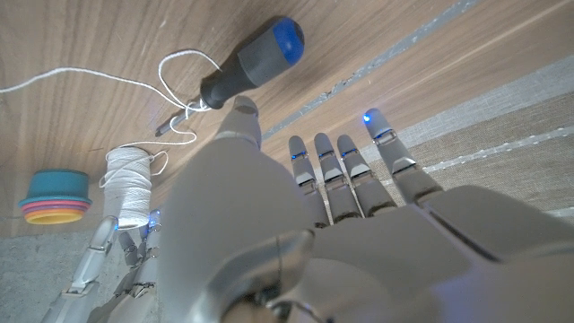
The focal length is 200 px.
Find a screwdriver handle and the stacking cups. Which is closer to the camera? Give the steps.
Screwdriver handle: at (256, 62), depth ≈ 16.5 cm
Stacking cups: at (55, 195), depth ≈ 28.7 cm
Compare the depths: 16.5 < 28.7
Closer to the camera: screwdriver handle
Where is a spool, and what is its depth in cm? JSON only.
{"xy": [128, 183], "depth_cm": 27.3}
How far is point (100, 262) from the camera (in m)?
0.23
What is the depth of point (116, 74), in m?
0.18
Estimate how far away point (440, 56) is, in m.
0.25
